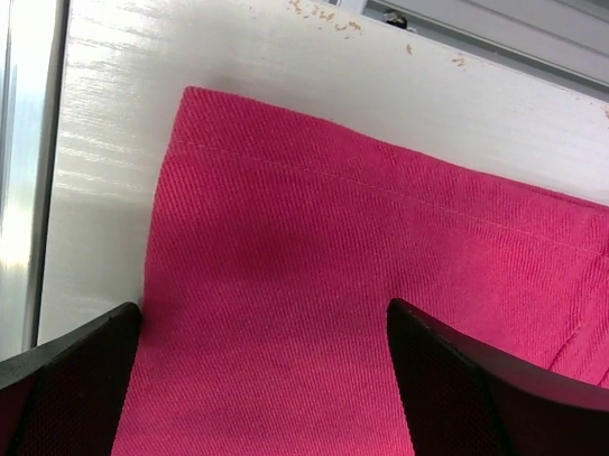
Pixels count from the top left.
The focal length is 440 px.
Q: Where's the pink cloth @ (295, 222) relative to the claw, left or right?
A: right
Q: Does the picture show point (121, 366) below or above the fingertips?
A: below
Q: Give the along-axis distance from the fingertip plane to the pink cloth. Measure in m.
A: approx. 0.023m
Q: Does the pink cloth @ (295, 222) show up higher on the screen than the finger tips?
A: yes
